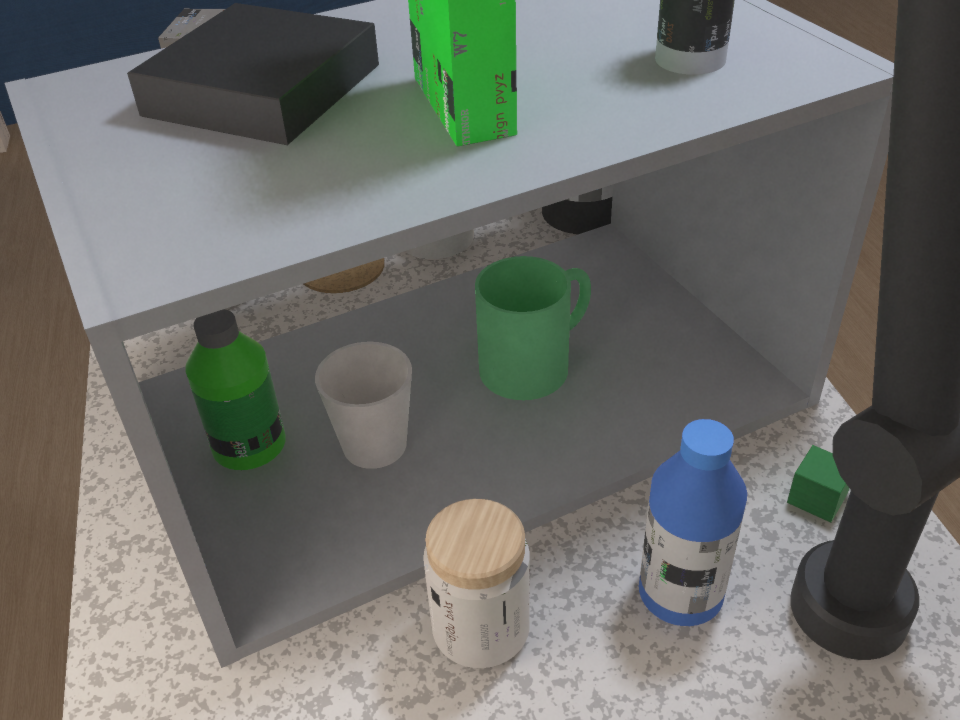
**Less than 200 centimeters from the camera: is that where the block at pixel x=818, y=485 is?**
Yes.

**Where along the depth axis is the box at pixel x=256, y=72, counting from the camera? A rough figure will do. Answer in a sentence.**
Seen from the camera, the box at pixel x=256, y=72 lies at a depth of 58 centimeters.

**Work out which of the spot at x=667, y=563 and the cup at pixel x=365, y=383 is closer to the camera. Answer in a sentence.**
Depth-wise, of the spot at x=667, y=563 and the cup at pixel x=365, y=383, the nearer is the spot at x=667, y=563.

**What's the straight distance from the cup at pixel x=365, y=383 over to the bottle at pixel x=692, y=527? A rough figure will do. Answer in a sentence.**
The vector from the cup at pixel x=365, y=383 to the bottle at pixel x=692, y=527 has a length of 30 centimeters.

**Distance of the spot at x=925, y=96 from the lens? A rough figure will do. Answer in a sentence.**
As far as I can tell, the spot at x=925, y=96 is 43 centimeters from the camera.

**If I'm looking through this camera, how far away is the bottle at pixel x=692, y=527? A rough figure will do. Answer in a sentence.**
The bottle at pixel x=692, y=527 lies at roughly 58 centimeters from the camera.

